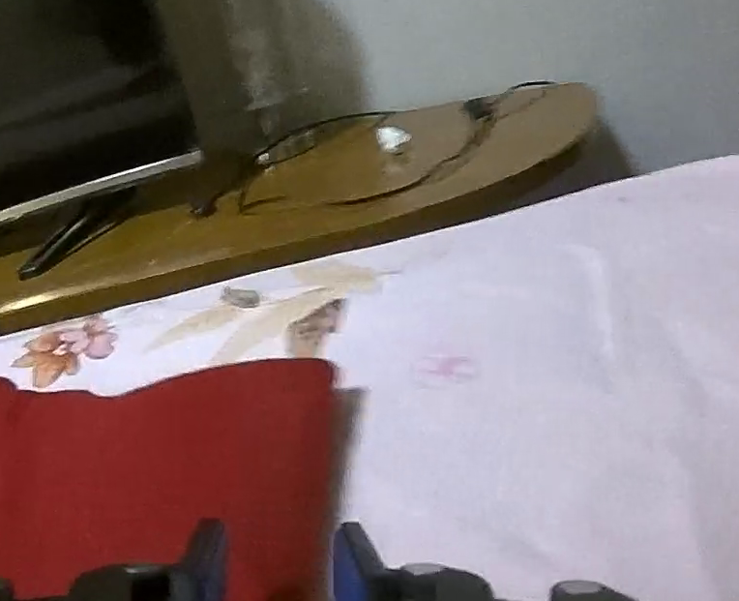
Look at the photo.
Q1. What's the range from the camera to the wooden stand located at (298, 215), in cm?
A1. Roughly 76.2 centimetres

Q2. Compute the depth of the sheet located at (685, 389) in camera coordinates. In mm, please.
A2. Roughly 240 millimetres

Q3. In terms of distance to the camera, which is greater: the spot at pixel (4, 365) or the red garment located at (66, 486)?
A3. The spot at pixel (4, 365)

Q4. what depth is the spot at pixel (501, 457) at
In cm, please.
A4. Roughly 23.0 centimetres

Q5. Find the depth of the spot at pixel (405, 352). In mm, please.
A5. Roughly 298 millimetres

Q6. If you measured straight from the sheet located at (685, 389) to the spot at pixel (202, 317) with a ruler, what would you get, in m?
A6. Roughly 0.237 metres

